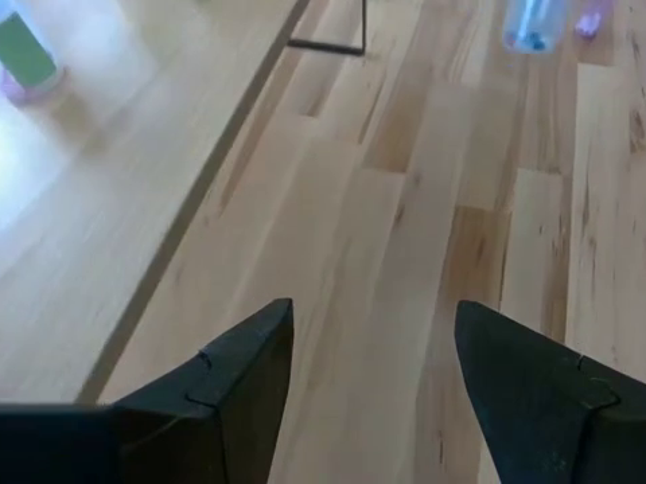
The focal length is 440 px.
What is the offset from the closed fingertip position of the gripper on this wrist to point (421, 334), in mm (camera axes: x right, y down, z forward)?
(53, 43, 187)

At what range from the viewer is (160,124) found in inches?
8.21

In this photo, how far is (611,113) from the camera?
37.3 centimetres

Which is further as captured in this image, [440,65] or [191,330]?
[440,65]

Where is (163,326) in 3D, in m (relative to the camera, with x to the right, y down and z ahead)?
(-0.114, 0.061, 0.317)

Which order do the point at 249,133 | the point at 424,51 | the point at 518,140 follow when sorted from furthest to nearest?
the point at 424,51, the point at 249,133, the point at 518,140

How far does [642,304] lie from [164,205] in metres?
0.31

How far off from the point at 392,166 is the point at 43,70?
24.6cm

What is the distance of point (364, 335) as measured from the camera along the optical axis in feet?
0.98

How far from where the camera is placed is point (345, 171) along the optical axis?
0.37 meters

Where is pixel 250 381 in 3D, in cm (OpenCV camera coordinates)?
(-1.1, 2.2, 6.9)

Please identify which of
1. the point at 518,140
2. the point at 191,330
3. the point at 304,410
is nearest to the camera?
the point at 304,410

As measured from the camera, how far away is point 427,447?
0.26m

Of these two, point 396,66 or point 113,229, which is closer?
point 113,229

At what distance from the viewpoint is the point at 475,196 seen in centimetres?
34.4

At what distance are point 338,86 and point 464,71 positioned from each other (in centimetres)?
12.3

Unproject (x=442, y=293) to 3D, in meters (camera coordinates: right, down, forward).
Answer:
(0.086, 0.037, 0.308)

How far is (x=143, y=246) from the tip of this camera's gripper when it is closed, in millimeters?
112

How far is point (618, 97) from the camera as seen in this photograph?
1.249ft

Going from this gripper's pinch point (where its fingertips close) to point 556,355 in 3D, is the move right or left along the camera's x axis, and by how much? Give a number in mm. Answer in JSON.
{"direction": "right", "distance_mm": 25}

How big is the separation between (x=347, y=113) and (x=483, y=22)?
0.19 metres

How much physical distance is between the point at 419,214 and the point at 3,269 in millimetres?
263

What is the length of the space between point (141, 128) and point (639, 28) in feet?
1.59

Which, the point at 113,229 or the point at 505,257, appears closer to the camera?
the point at 113,229

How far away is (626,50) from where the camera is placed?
1.343 feet

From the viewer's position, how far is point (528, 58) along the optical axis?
1.363 feet

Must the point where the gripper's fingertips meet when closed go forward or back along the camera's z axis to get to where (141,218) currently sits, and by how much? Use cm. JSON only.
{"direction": "forward", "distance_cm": 7.5}
